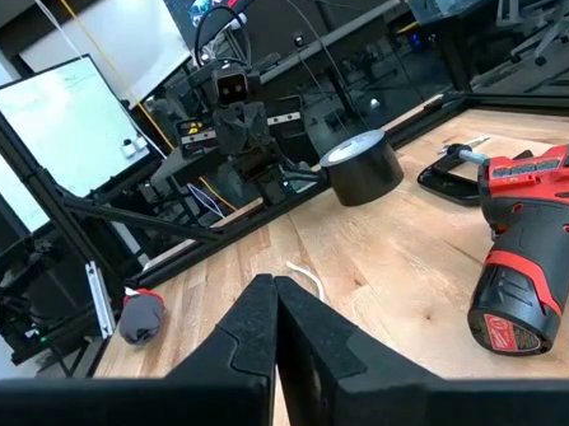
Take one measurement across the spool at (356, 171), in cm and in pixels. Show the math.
Actual size ≈ 9.9 cm
Edge pixels: (331, 185), (393, 152)
Apparent size = sqrt((393 - 331)^2 + (185 - 152)^2) = 70 px
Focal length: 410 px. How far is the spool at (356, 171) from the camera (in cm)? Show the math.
Distance from the camera = focal length * actual size / apparent size = 410 * 9.9 / 70 = 58.0 cm
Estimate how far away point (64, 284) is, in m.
2.81
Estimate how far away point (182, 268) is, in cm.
79.6
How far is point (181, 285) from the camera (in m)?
0.74
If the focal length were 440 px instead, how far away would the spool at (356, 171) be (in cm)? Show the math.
Distance from the camera = focal length * actual size / apparent size = 440 * 9.9 / 70 = 62.2 cm
